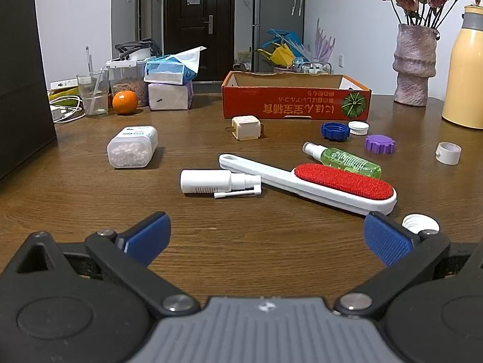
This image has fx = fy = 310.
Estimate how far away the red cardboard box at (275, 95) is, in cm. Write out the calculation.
Actual span ≈ 32.4 cm
Edges: (222, 94), (370, 98)
Span in the image = √((370 − 222)² + (98 − 94)²) = 148 px
Depth = focal length × actual span / span in the image = 310 × 32.4 / 148 = 67.9 cm
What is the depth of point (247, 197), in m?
0.362
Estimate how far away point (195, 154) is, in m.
0.478
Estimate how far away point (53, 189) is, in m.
0.346
